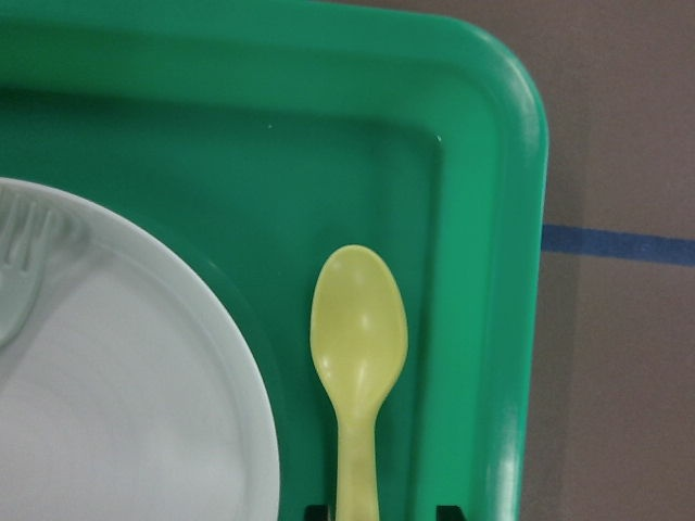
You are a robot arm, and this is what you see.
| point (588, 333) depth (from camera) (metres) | 0.19 |
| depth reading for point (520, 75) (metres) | 0.15 |
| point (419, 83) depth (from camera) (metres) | 0.16 |
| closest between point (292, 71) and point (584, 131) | point (292, 71) |
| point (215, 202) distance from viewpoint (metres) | 0.17 |
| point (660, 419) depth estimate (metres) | 0.19 |
